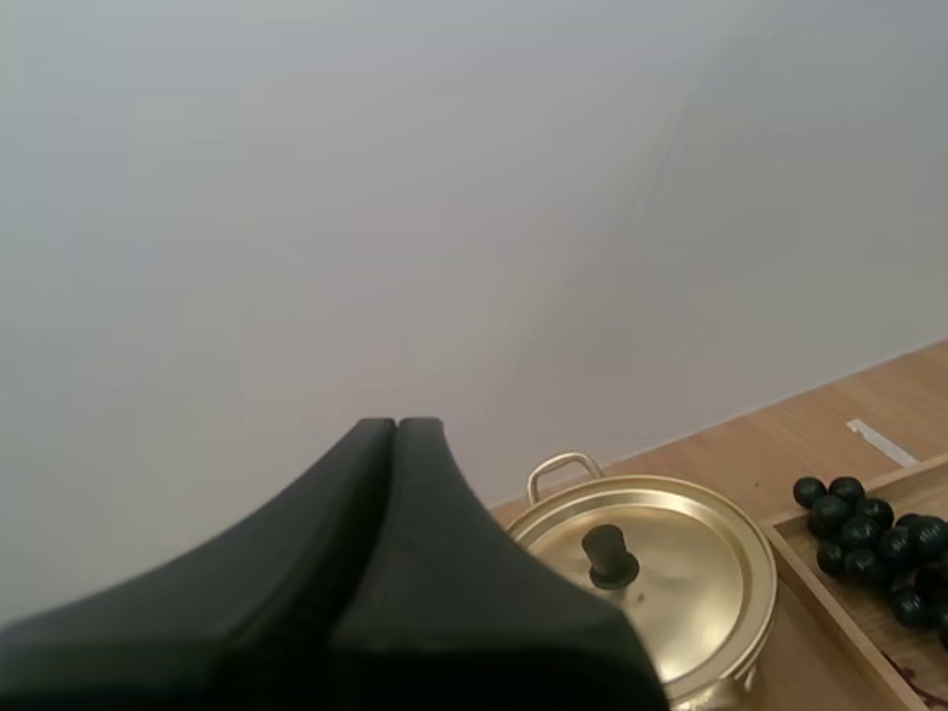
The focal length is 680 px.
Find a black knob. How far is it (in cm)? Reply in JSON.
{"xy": [614, 567], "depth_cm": 36.5}
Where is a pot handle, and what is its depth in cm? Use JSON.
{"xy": [560, 459], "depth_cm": 46.5}
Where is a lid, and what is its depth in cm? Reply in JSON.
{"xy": [658, 544], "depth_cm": 38.6}
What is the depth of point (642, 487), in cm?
43.6
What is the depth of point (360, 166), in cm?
48.2
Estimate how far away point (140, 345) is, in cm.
50.2
